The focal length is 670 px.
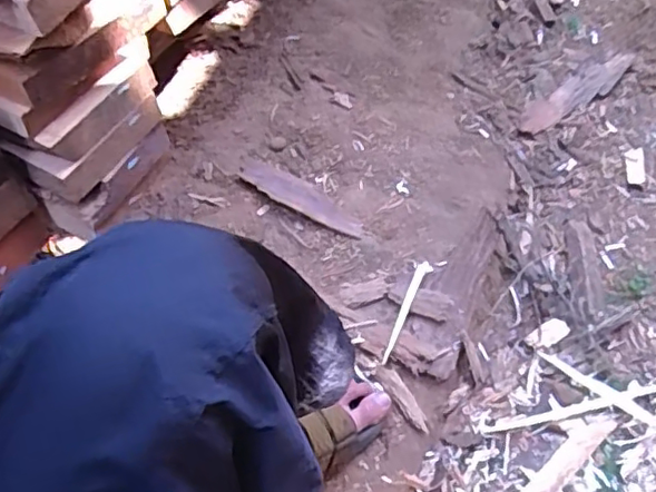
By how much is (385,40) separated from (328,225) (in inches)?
16.59

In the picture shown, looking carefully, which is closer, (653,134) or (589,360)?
(589,360)

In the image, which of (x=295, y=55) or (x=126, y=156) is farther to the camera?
(x=295, y=55)

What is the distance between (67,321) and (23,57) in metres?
0.257

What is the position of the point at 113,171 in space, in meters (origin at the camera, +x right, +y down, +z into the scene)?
(-0.189, -0.065, 0.579)

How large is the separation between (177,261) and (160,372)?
0.050 metres

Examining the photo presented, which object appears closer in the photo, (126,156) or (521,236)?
(126,156)

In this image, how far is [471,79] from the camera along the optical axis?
1.152m

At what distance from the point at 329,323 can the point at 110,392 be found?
0.809 ft

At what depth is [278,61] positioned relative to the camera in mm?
1062

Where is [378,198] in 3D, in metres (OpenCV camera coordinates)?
(0.070, -0.067, 0.946)

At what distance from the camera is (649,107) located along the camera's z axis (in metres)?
1.133

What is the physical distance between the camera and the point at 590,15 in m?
1.273

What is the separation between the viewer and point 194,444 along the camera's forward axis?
0.274 m

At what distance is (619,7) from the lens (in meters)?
1.287

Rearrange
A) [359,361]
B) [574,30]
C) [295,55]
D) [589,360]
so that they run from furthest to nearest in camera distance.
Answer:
[574,30]
[295,55]
[589,360]
[359,361]

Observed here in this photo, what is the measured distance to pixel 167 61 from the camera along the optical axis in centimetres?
101.4

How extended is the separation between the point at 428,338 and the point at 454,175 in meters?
0.290

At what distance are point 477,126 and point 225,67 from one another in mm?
411

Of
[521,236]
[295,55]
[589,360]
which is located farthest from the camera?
[295,55]

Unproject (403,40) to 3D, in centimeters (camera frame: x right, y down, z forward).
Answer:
(13.1, -35.6, 116.8)

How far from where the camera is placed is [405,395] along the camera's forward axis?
769 mm

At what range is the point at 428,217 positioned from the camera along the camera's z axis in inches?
36.32
